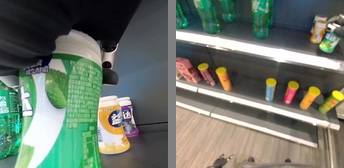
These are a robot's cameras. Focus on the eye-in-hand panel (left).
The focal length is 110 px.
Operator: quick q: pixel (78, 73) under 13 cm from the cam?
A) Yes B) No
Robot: A
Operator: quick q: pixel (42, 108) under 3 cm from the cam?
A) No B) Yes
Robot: A
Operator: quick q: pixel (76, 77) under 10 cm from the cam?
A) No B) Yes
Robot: B
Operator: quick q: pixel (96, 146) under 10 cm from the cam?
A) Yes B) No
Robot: A
